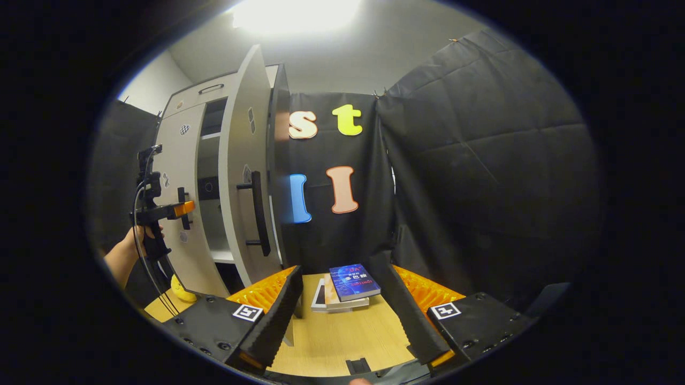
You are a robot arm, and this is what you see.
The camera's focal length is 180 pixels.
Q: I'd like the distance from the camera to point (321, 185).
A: 100.4 cm.
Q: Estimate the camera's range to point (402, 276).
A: 12.3 cm.
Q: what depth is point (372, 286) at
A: 60.7 cm.
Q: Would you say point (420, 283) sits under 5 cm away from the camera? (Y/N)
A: N.
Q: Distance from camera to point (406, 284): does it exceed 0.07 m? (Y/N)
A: Y.
